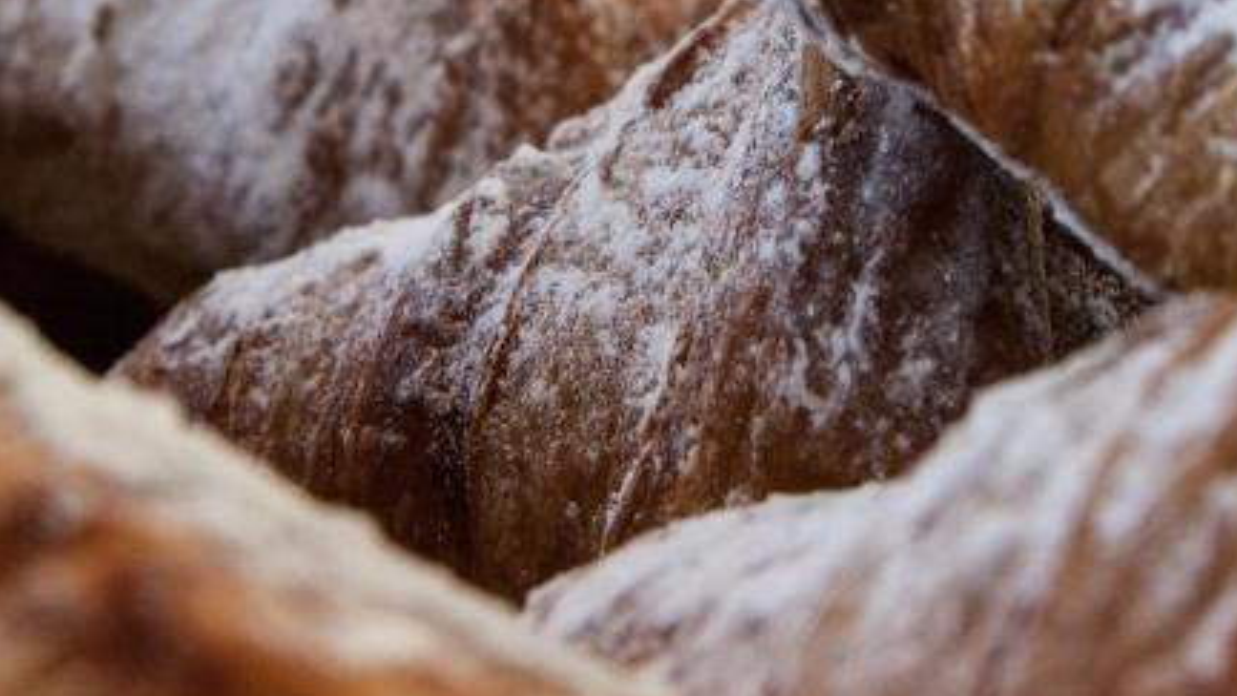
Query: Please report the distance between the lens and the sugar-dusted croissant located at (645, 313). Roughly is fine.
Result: The sugar-dusted croissant located at (645, 313) is at a depth of 352 mm.
